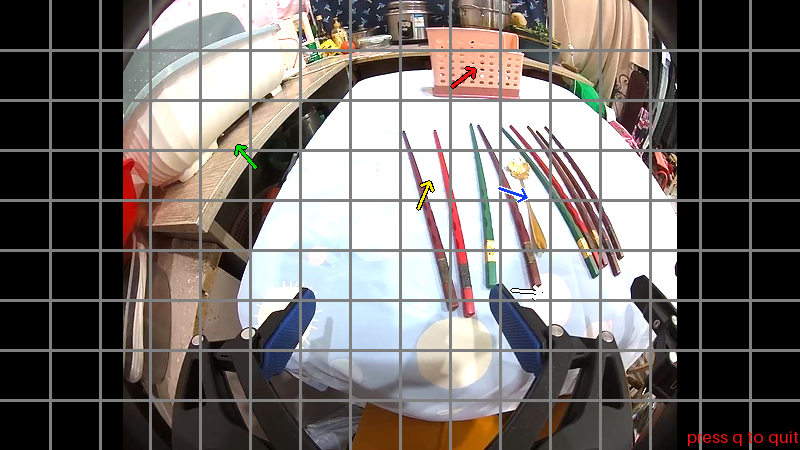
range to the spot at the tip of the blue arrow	189mm
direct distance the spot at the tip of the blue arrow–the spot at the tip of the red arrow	282mm
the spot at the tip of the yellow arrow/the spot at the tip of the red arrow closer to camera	The spot at the tip of the yellow arrow
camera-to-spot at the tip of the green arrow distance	220mm
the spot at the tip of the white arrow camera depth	135mm
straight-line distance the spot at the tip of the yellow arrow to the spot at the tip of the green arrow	268mm
